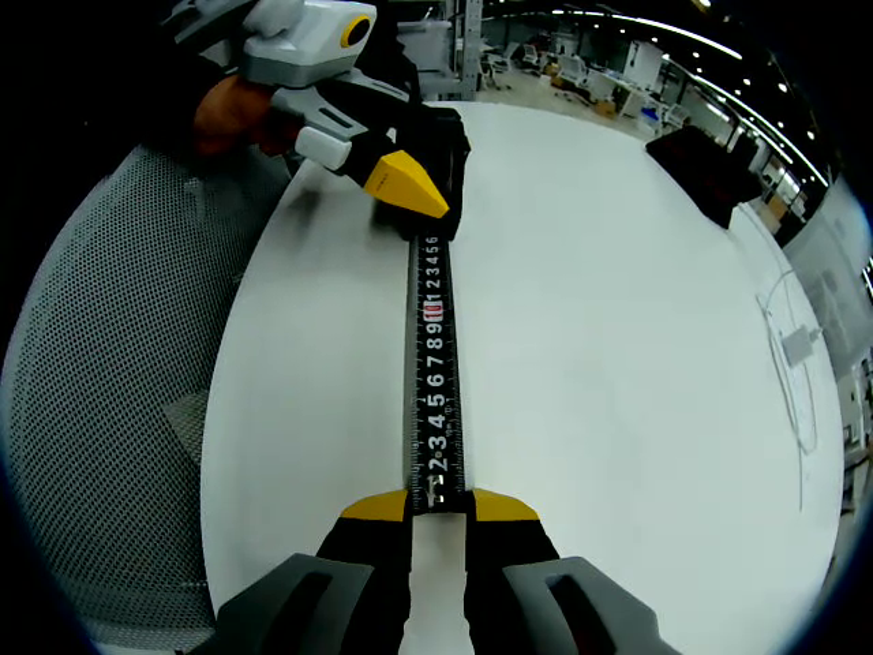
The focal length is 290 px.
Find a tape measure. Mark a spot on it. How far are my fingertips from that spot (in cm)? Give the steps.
Where the fingertips would meet: at (448, 479), depth: about 12.5 cm
Tape measure: at (434, 403), depth: about 12.4 cm
Ahead = object depth - fingertip depth = 12.4 - 12.5 = -0.1 cm
Right of the fingertips: about -0.6 cm
Down from the fingertips: about -3.7 cm
Distance = sqrt(ahead^2 + right^2 + down^2) = sqrt((-0.1)^2 + (-0.6)^2 + (-3.7)^2) = 3.7 cm
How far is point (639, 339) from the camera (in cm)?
16.2
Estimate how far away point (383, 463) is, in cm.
12.8
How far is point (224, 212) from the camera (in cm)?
18.9
